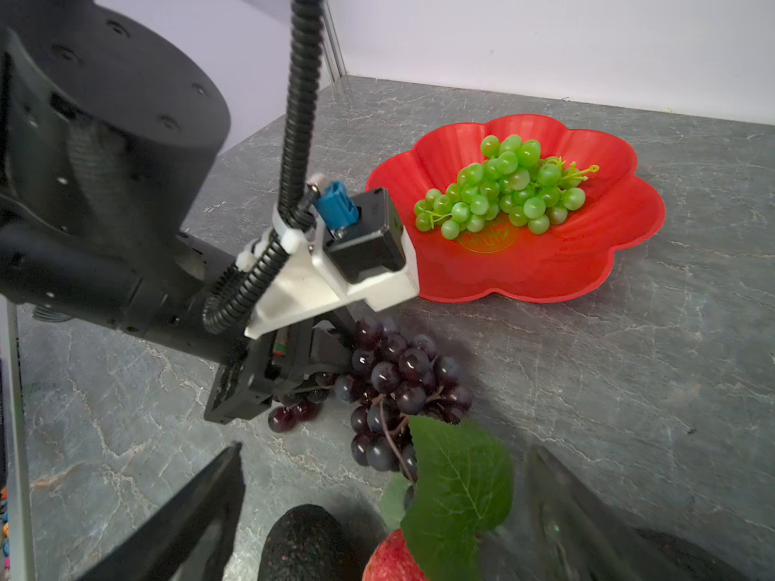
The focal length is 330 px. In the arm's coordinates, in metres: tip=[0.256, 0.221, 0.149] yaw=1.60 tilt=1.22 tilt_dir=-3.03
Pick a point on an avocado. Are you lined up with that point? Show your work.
Avocado: at (306, 542)
Spot straight below the gripper: (434, 533)
Error right in the image ≈ -0.062 m
Error up in the image ≈ -0.006 m
Image right, in the arm's axes = (cos(yaw), sin(yaw)) = (cos(1.60), sin(1.60)) = (-0.029, 1.000)
Image up, in the arm's axes = (-sin(yaw), cos(yaw)) = (-1.000, -0.029)
Move = error right · image right + error up · image up = -0.062 · (-0.029, 1.000) + (-0.006) · (-1.000, -0.029) = (0.008, -0.062) m
New position = tip + move = (0.256, 0.221) + (0.008, -0.062) = (0.264, 0.159) m
Distance to move = √(0.008² + (-0.062)²) = 0.063 m
Lined up (within 0.02 m)? 0.063 ≥ 0.02, so no
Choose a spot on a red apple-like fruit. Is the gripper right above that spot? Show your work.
Red apple-like fruit: at (391, 559)
Spot straight below the gripper: (434, 533)
Error right in the image ≈ -0.017 m
Error up in the image ≈ -0.013 m
Image right, in the arm's axes = (cos(yaw), sin(yaw)) = (cos(1.60), sin(1.60)) = (-0.029, 1.000)
Image up, in the arm's axes = (-sin(yaw), cos(yaw)) = (-1.000, -0.029)
Move = error right · image right + error up · image up = -0.017 · (-0.029, 1.000) + (-0.013) · (-1.000, -0.029) = (0.013, -0.017) m
New position = tip + move = (0.256, 0.221) + (0.013, -0.017) = (0.269, 0.204) m
Distance to move = √(0.013² + (-0.017)²) = 0.021 m
Lined up (within 0.02 m)? 0.021 ≥ 0.02, so no
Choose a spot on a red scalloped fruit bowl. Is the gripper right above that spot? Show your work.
Red scalloped fruit bowl: at (618, 211)
Spot straight below the gripper: (434, 533)
Error right in the image ≈ 0.180 m
Error up in the image ≈ 0.191 m
Image right, in the arm's axes = (cos(yaw), sin(yaw)) = (cos(1.60), sin(1.60)) = (-0.029, 1.000)
Image up, in the arm's axes = (-sin(yaw), cos(yaw)) = (-1.000, -0.029)
Move = error right · image right + error up · image up = 0.180 · (-0.029, 1.000) + 0.191 · (-1.000, -0.029) = (-0.196, 0.174) m
New position = tip + move = (0.256, 0.221) + (-0.196, 0.174) = (0.060, 0.395) m
Distance to move = √((-0.196)² + 0.174²) = 0.262 m
Lined up (within 0.02 m)? 0.262 ≥ 0.02, so no
